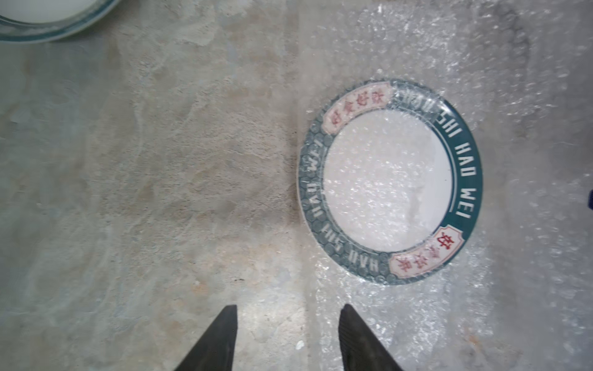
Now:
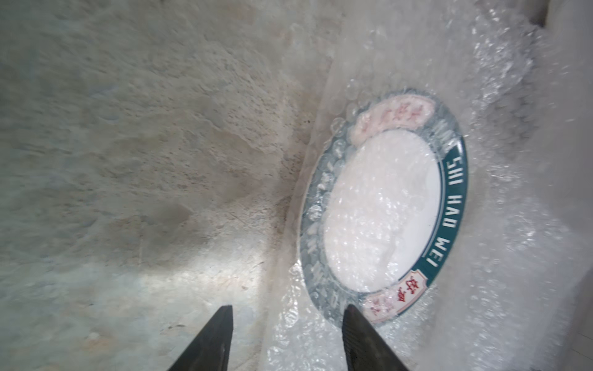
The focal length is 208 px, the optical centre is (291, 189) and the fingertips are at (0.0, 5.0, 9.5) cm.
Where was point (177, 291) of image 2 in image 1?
[236, 255]
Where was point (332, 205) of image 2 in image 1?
[329, 179]
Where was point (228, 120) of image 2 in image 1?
[245, 147]
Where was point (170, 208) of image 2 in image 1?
[224, 203]
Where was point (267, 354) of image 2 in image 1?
[312, 307]
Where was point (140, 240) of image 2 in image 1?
[212, 224]
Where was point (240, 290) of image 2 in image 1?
[276, 254]
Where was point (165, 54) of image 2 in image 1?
[211, 127]
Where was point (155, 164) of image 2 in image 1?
[213, 181]
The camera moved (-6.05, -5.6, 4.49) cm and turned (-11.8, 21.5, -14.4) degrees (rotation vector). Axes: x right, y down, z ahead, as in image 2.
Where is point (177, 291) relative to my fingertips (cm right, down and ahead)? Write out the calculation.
Match in image 1: (236, 255)
Lens distortion: small
With the camera's turn undone = (236, 255) rotated by (11.8, -21.5, 14.4) degrees = (130, 190)
Shift in y = 190 − 291 = -101 px
Pixels from centre = 190 − 189 = 1 px
Depth = (focal length × move down − pixels from centre × move ahead) ÷ shift = (208 × (-5.6) − 1 × 4.49) ÷ (-101) = (-1164.8 − 4.49) ÷ (-101) = -1169.29 ÷ (-101) = 11.6 cm
Right of the camera ≈ -6.4 cm
Down from the camera ≈ 5.3 cm
Offset = (right, down, depth) − fingertips = (-6.4, 5.3, 11.6) − (0.0, 5.0, 9.5) = (-6.4, 0.3, 2.1) cm
Is that point where the fingertips would close? no
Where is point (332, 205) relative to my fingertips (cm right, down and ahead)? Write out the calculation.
Match in image 1: (329, 179)
Lens distortion: small
With the camera's turn undone = (329, 179) rotated by (11.8, -21.5, 14.4) degrees = (257, 135)
Shift in x = 257 − 332 = -75 px
Pixels from centre = 257 − 291 = -34 px
Depth = (focal length × move right − pixels from centre × move ahead) ÷ shift = (208 × (-6.05) − (-34) × 4.49) ÷ (-75) = (-1258.4 − (-152.66)) ÷ (-75) = -1105.74 ÷ (-75) = 14.7 cm
Right of the camera = (x − centre x) × depth ÷ focal length = (332 − 291) × 14.7 ÷ 208 = 2.9 cm
Down from the camera = (y − centre y) × depth ÷ focal length = (205 − 189) × 14.7 ÷ 208 = 1.1 cm
Offset = (right, down, depth) − fingertips = (2.9, 1.1, 14.7) − (0.0, 5.0, 9.5) = (2.9, -3.9, 5.2) cm
Is that point where the fingertips would close? no
